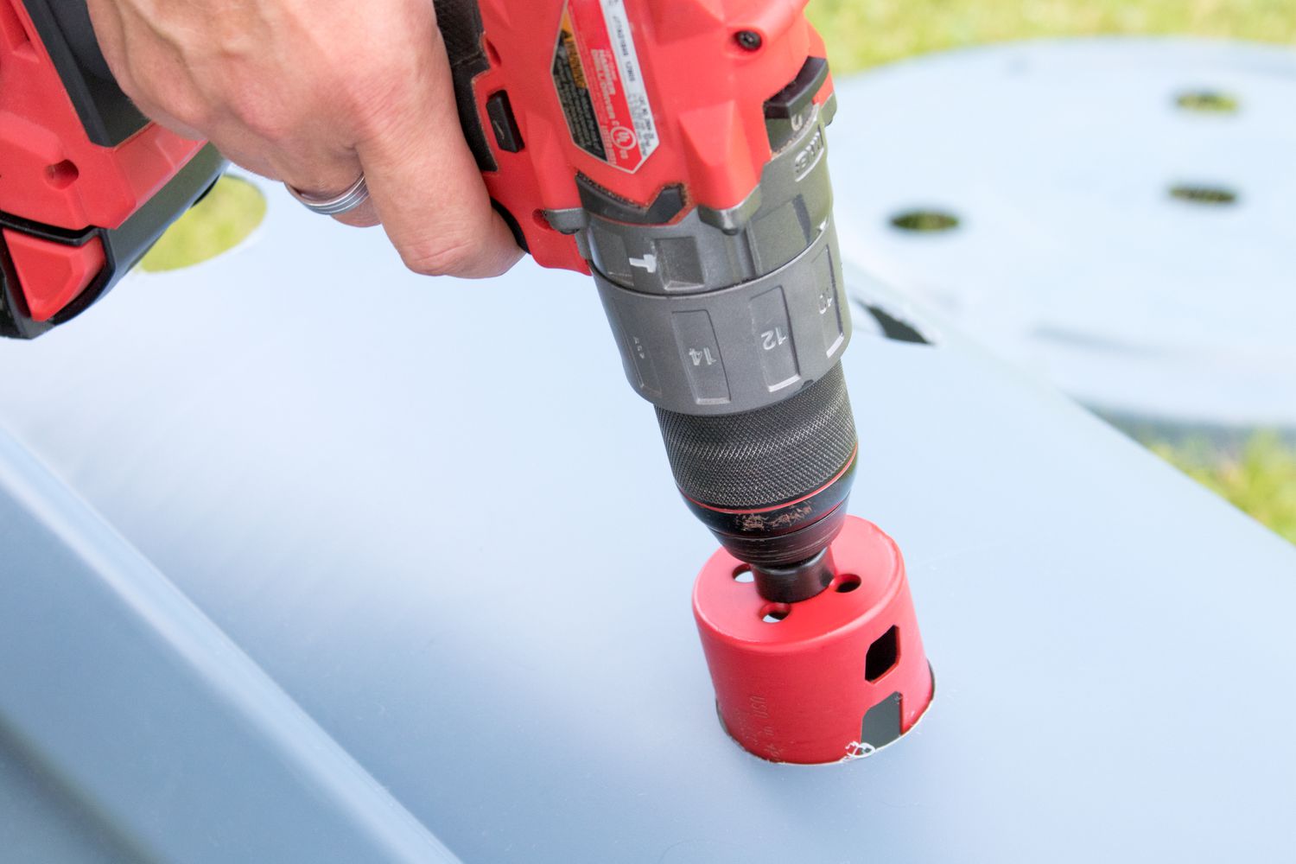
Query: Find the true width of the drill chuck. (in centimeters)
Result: ~4.4 cm.
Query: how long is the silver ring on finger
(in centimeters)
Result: ~2.0 cm.
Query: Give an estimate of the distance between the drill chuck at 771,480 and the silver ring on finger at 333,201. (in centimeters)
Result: ~13.5 cm.
